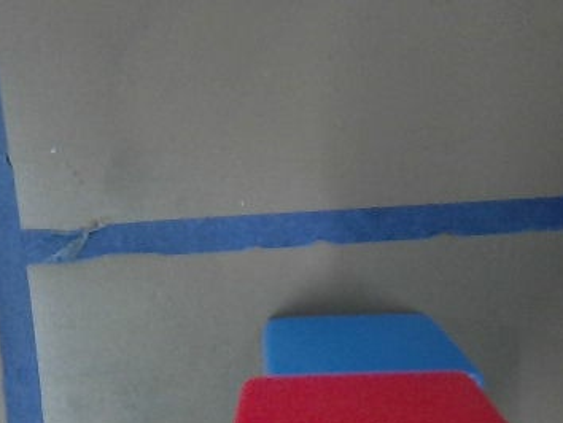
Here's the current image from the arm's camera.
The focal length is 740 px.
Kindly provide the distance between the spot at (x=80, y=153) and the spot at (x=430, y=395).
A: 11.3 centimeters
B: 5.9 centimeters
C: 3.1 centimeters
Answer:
A: 11.3 centimeters
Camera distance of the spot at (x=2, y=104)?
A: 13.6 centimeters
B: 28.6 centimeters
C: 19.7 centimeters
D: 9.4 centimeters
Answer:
C: 19.7 centimeters
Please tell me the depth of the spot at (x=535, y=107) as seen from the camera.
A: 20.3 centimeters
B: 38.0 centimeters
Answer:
A: 20.3 centimeters
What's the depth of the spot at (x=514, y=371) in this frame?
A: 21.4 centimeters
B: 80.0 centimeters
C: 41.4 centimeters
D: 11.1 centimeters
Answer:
A: 21.4 centimeters
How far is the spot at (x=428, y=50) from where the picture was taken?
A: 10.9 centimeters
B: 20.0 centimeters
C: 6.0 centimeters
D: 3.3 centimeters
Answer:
B: 20.0 centimeters
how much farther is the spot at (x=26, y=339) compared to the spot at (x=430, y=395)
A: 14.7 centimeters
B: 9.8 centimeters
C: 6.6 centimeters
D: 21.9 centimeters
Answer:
C: 6.6 centimeters
